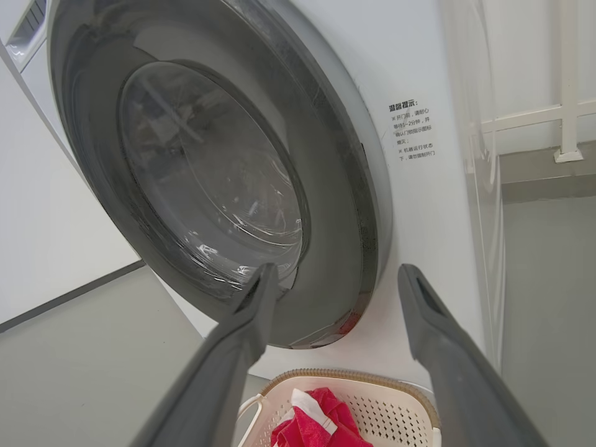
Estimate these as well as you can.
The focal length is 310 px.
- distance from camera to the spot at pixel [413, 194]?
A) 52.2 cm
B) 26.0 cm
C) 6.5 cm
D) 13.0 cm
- B)
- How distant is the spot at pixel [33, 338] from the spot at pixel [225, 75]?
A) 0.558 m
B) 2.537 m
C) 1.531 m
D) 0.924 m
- C)
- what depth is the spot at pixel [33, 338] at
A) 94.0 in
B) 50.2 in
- B)
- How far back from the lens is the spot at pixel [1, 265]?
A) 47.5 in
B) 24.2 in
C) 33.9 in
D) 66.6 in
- A)
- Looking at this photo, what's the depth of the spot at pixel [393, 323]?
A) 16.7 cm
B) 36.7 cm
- B)
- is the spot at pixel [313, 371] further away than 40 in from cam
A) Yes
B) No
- B)
